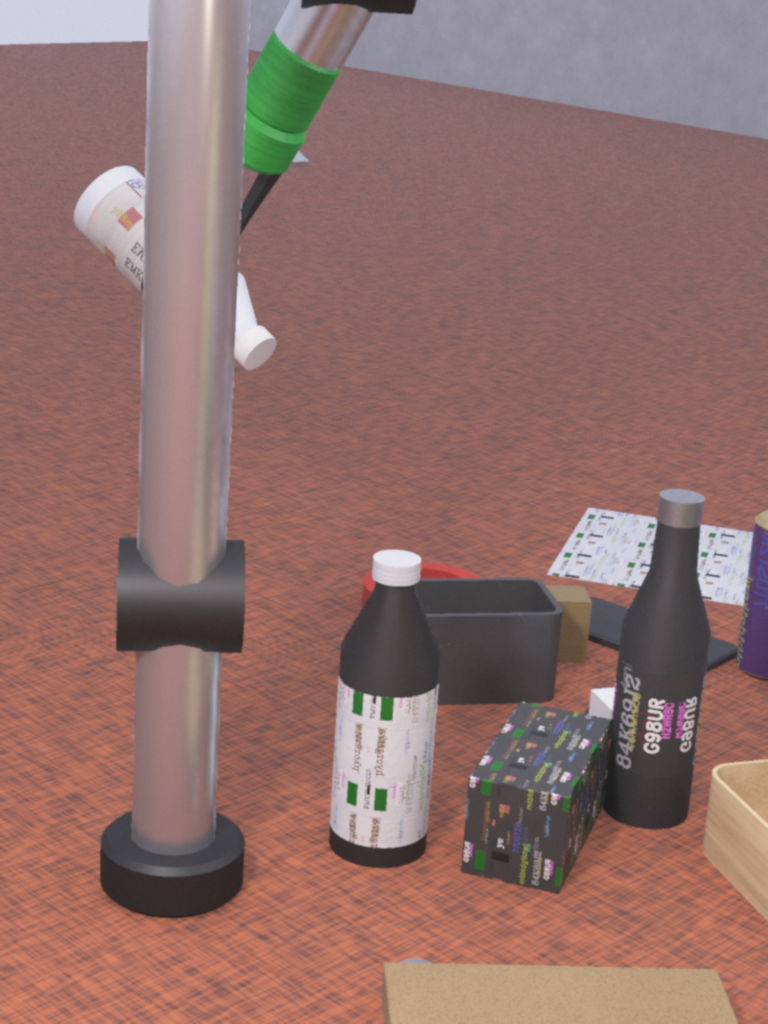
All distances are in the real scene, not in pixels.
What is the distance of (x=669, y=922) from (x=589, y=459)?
0.980 metres

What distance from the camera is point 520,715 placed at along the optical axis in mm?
1309

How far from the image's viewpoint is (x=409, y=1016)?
1.040 metres

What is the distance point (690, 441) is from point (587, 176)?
77.19 inches

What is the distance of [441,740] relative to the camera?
1.424 meters

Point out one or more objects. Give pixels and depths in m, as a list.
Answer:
- bottle [385, 722]: 1.205 m
- box [536, 797]: 1.205 m

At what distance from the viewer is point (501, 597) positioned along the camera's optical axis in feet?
5.066

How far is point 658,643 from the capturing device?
1.269m

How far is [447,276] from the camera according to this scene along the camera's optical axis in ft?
9.862

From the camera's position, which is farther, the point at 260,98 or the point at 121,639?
the point at 260,98

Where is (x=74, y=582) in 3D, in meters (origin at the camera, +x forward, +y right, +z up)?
(1.678, -0.271, -0.062)

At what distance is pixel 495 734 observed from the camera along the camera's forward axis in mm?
1439

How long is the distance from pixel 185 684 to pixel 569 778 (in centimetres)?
26.2

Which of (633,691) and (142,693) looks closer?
(142,693)

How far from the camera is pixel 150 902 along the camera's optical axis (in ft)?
3.798

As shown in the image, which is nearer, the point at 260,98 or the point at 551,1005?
the point at 551,1005

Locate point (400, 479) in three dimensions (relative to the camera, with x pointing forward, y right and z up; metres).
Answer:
(2.013, 0.017, 0.034)

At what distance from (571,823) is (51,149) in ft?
9.874
